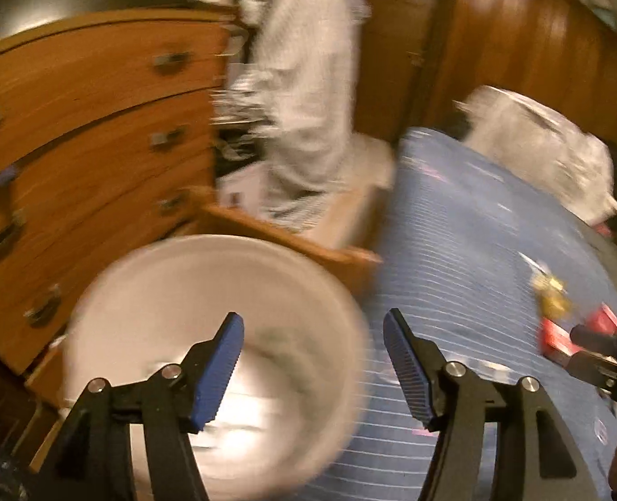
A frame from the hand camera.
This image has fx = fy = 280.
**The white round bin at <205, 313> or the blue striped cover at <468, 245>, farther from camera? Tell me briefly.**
The blue striped cover, by depth.

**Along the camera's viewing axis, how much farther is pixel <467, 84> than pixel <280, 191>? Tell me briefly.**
Roughly 356mm.

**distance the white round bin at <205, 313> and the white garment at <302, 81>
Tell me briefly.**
I'd say 1061mm.

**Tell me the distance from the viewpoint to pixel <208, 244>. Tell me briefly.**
Roughly 271mm from the viewpoint.

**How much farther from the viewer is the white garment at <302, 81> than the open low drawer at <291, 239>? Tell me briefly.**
About 697mm.

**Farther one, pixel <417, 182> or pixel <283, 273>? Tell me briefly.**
It's pixel <417, 182>.

